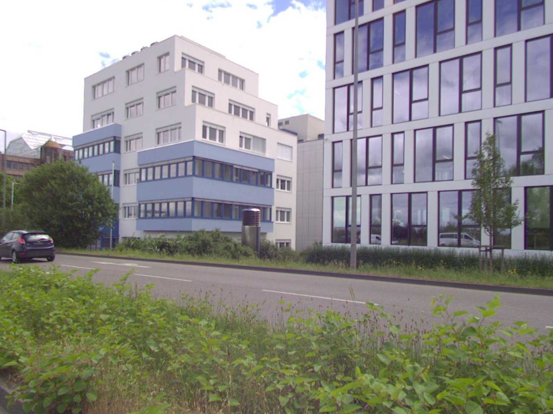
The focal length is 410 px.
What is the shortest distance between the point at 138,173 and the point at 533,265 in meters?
36.9

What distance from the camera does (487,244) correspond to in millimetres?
20962

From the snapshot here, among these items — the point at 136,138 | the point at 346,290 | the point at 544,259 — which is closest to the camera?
the point at 346,290

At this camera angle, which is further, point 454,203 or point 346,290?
point 454,203

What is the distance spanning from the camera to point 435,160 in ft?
75.7

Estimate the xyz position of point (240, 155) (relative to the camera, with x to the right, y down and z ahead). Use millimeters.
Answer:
(-3612, -5078, 41555)

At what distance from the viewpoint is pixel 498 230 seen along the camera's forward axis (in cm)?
1692

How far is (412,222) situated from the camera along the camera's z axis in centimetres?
2368

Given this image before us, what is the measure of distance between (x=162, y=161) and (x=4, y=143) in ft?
43.1

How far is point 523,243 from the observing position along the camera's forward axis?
65.5 feet

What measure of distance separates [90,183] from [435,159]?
21.4 meters

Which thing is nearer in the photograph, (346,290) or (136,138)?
(346,290)

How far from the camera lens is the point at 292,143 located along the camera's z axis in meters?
50.0

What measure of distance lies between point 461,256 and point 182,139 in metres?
27.2

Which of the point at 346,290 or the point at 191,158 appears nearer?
the point at 346,290

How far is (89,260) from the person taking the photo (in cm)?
2071

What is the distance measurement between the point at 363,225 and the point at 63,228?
19.1 metres

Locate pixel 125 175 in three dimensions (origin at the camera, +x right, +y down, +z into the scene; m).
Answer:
(-16.77, -3.43, 45.29)

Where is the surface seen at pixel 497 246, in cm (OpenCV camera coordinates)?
(893, 156, 1682)

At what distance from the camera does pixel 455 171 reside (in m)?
22.1

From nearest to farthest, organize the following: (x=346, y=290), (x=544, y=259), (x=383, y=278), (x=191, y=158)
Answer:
(x=346, y=290)
(x=383, y=278)
(x=544, y=259)
(x=191, y=158)

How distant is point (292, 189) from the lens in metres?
49.7

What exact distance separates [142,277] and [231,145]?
2990cm
